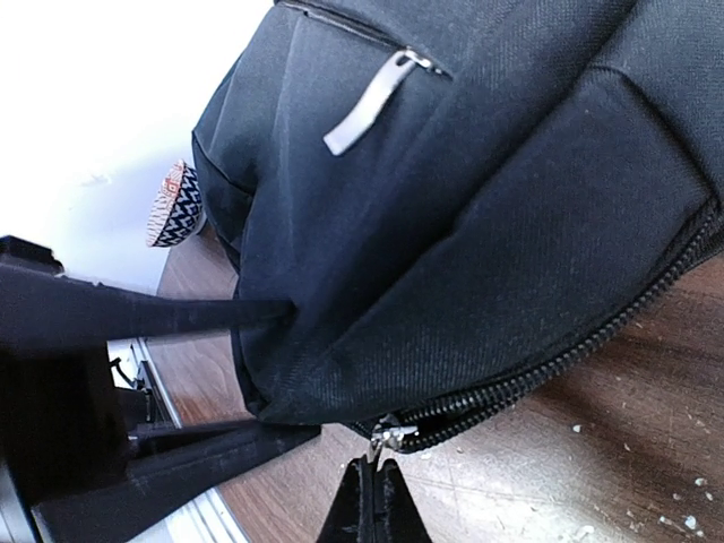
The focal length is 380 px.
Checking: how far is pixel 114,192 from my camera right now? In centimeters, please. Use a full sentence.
The distance between the lens and pixel 114,192 is 50.8 centimeters.
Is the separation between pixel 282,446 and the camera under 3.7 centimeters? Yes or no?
No.
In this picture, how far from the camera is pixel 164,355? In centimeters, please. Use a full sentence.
Pixel 164,355 has a depth from the camera of 44.7 centimeters.
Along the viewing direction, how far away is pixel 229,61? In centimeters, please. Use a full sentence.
The z-distance from the camera to pixel 229,61 is 56.2 centimeters.
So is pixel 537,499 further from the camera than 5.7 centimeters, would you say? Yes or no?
Yes.
